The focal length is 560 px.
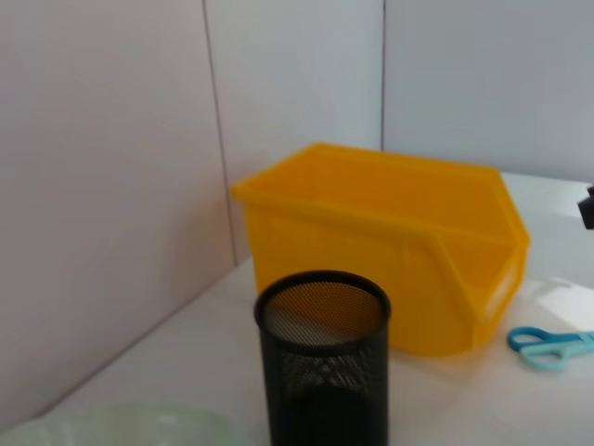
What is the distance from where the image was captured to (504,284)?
452 millimetres

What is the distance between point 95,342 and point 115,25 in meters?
0.242

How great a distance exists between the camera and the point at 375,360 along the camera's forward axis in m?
0.330

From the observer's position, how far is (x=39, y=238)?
390mm

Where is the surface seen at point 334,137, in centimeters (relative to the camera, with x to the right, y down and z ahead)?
(5.9, -11.9, 75.9)

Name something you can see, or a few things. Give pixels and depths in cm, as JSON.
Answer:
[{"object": "pen holder", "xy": [323, 371], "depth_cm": 31.9}, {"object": "bin", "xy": [389, 259], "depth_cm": 42.0}]

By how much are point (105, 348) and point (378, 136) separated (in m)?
0.576

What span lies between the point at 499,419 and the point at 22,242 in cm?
34.5

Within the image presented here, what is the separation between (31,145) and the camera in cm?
37.1

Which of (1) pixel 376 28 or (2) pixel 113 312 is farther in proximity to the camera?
(1) pixel 376 28

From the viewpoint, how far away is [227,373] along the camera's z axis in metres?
0.450

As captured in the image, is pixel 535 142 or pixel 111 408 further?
pixel 535 142

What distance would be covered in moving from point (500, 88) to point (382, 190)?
36.0 cm

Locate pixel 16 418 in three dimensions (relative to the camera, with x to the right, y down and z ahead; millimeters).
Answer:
(-193, 135, 401)

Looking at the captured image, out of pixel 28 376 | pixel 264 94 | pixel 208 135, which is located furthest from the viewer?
pixel 264 94

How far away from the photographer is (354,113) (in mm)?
803

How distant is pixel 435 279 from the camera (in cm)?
40.2

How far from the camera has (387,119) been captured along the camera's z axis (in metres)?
0.895
